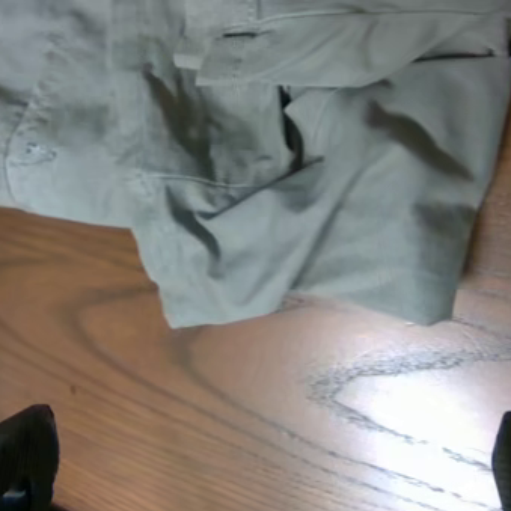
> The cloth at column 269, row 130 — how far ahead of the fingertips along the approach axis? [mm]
143 mm along the approach axis.
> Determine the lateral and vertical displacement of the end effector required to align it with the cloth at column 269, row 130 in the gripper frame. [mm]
4 mm to the left and 38 mm up.
